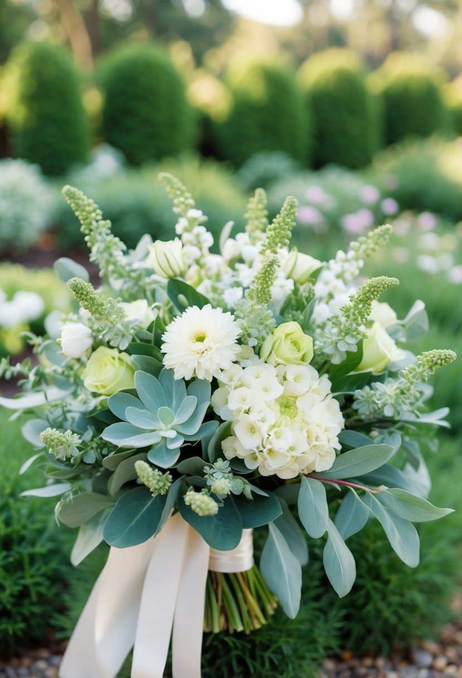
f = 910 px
Estimate, in the real 3D scene, the distance from the white hydrangea cluster at pixel (278,417) to the white daisy flower at pixel (200,343). Answer in millimeters. Answer in JSON. Answer: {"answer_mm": 89}
What would a ruler say the small green leaf at pixel (282,571) is, lengthwise in millimeters? Answer in JSON. Answer: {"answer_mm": 84}
I'm trying to figure out if the white hydrangea cluster or the bouquet stem bundle is closer to the camera. Which? Answer in JSON. Answer: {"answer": "white hydrangea cluster"}
Set the gripper width for the white hydrangea cluster: how wide is it in millimeters? Answer in JSON. Answer: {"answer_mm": 113}
The bouquet stem bundle width in millimeters? Answer in JSON. Answer: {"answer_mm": 59}
Estimate the camera's range to the small green leaf at pixel (282,571). Answer in millimeters. Answer in JSON. Answer: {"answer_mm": 773}
